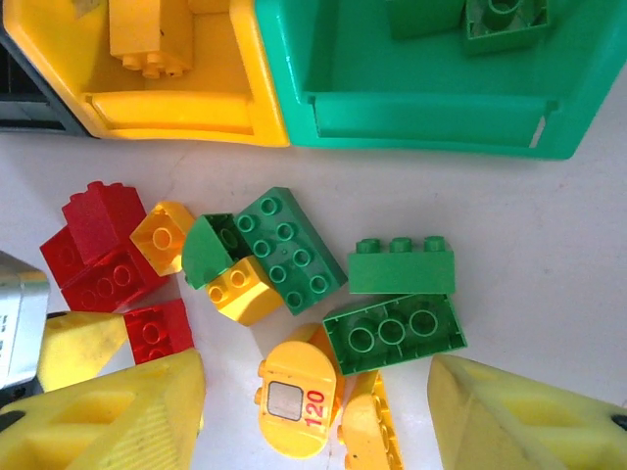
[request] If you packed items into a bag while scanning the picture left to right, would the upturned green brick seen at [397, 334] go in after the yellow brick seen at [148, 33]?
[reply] Yes.
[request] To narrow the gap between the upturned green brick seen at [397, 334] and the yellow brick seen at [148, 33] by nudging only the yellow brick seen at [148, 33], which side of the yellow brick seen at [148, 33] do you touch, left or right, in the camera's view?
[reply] Left.
